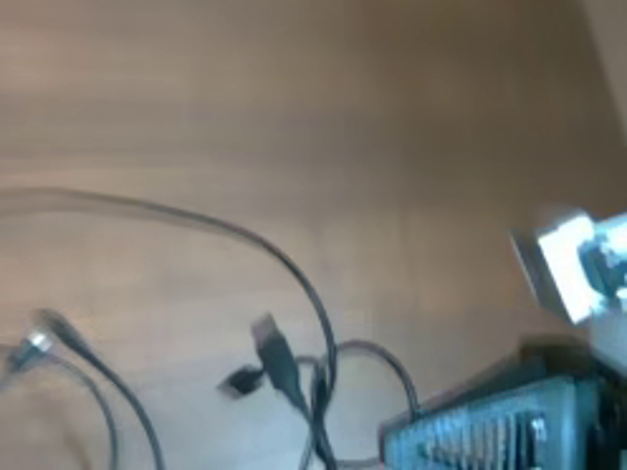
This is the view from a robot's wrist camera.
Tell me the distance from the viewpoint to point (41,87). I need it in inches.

Approximately 22.2 inches.

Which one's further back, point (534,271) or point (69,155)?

point (69,155)

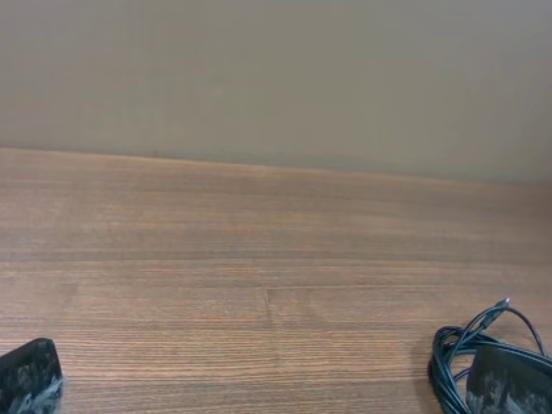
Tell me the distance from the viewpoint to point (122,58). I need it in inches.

Approximately 21.5 inches.

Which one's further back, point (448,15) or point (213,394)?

point (448,15)

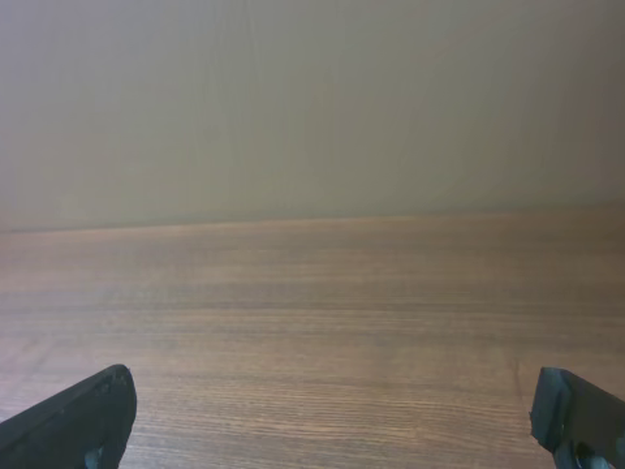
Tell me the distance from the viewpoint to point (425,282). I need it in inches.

Approximately 17.8 inches.

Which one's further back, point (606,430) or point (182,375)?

point (182,375)

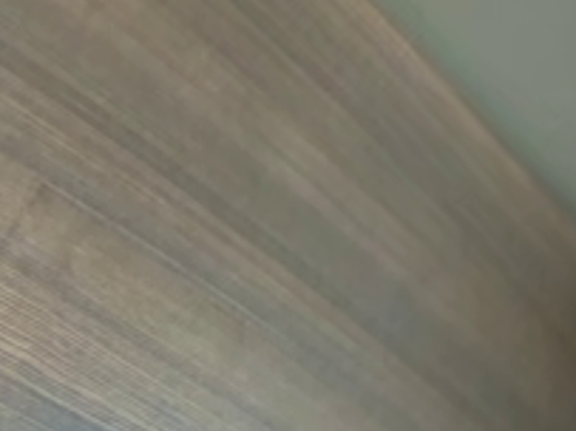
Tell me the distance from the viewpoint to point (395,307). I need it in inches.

Approximately 27.3 inches.

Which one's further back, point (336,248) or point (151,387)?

point (336,248)

